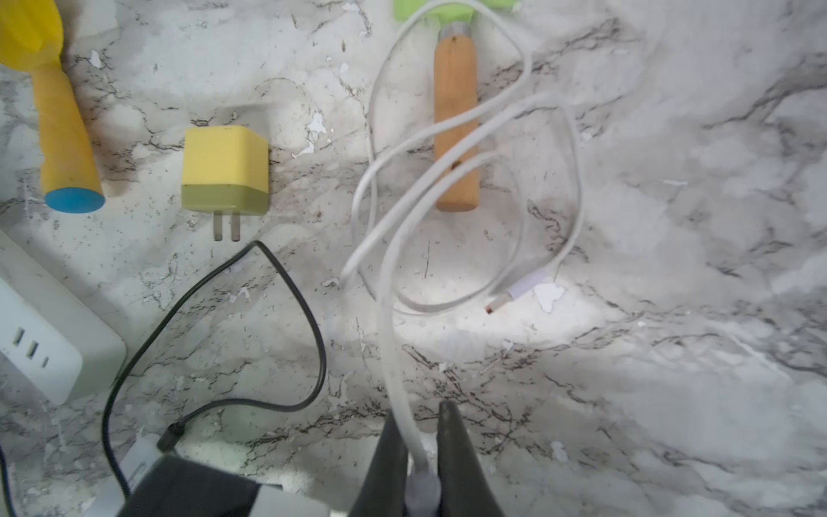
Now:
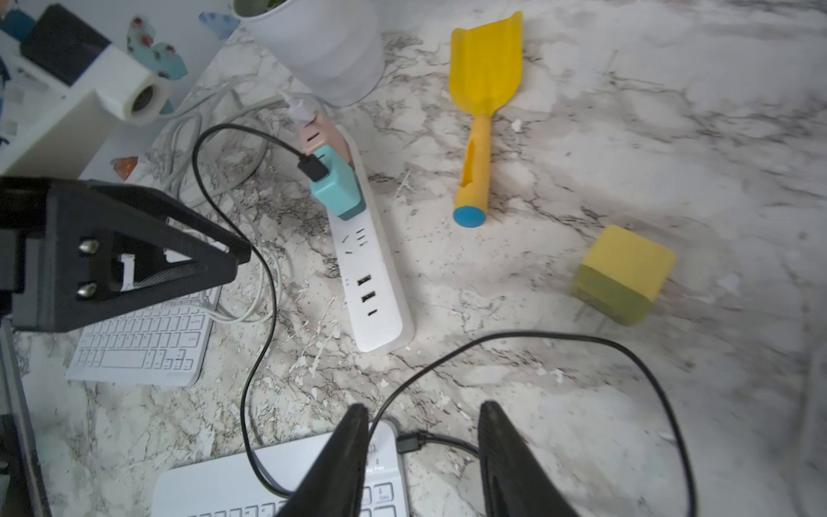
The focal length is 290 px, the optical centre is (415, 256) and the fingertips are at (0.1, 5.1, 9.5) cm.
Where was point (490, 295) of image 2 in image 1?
[165, 261]
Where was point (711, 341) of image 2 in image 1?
[324, 183]
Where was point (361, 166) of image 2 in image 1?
out of view
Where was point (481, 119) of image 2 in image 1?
[35, 75]
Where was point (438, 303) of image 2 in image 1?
[129, 301]
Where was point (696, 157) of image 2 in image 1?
[252, 9]
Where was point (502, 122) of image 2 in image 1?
[80, 64]
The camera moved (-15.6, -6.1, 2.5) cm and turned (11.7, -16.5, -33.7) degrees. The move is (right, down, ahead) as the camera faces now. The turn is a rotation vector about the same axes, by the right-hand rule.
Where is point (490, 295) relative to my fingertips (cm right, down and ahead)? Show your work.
Match in image 1: (165, 261)
Lens distortion: small
Without the rotation = (165, 261) rotated by (-11.7, 16.5, 33.7) degrees = (299, 218)
Parallax in x = 299 − 490 = -191 px
Pixels from centre = 299 − 415 = -116 px
Depth = (focal length × move right − pixels from centre × move ahead) / parallax = (290 × (-15.6) − (-116) × 2.5) / (-191) = (-4524 − (-290)) / (-191) = -4234 / (-191) = 22.2 cm
Right of the camera ≈ 5.8 cm
Down from the camera ≈ 2.8 cm
From the fingertips = (right, down, depth) − fingertips = (5.8, 2.8, 22.2) − (0.1, 5.1, 9.5) = (5.7, -2.3, 12.7) cm
Between the fingers? no
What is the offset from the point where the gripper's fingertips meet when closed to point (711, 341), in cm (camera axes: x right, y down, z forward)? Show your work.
Match in image 1: (324, 183)
Lens distortion: small
Without the rotation = (324, 183) rotated by (-11.7, 16.5, 33.7) degrees = (443, 230)
Parallax in x = 443 − 711 = -268 px
Pixels from centre = 443 − 415 = 28 px
Depth = (focal length × move right − pixels from centre × move ahead) / parallax = (290 × (-15.6) − 28 × 2.5) / (-268) = (-4524 − 70) / (-268) = -4594 / (-268) = 17.1 cm
Right of the camera ≈ 17.6 cm
Down from the camera ≈ 4.7 cm
From the fingertips = (right, down, depth) − fingertips = (17.6, 4.7, 17.1) − (0.1, 5.1, 9.5) = (17.5, -0.4, 7.6) cm
Between the fingers? no
